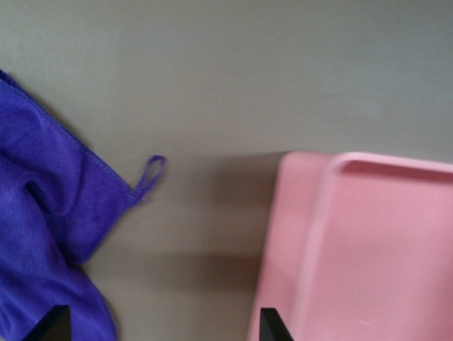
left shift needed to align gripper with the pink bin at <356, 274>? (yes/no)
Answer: no
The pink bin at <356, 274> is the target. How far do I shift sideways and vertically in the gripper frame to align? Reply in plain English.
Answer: Shift 0.167 m to the right and 0.028 m down.
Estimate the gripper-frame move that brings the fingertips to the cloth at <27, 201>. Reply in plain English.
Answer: The hand-frame displacement from the fingertips to the cloth at <27, 201> is 0.107 m to the left, 0.048 m up and 0.076 m forward.
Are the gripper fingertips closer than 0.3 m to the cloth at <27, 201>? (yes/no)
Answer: yes
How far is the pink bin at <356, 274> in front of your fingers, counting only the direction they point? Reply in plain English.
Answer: 0.129 m along the approach axis.
